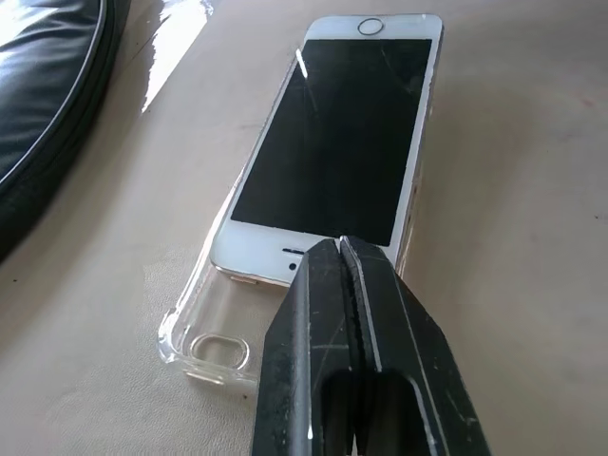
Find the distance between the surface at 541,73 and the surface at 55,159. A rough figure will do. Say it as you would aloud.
One hundred ninety-nine millimetres
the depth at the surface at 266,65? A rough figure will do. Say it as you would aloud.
One hundred ninety-two millimetres
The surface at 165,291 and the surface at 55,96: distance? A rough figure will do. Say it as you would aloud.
One hundred fourteen millimetres
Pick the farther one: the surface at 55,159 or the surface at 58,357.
The surface at 55,159
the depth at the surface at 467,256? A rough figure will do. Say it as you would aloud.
One hundred seven millimetres
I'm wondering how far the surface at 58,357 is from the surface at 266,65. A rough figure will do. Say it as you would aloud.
One hundred fifty-eight millimetres
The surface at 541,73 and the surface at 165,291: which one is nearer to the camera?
The surface at 165,291
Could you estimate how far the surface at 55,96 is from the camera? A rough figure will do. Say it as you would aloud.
One hundred sixty-six millimetres
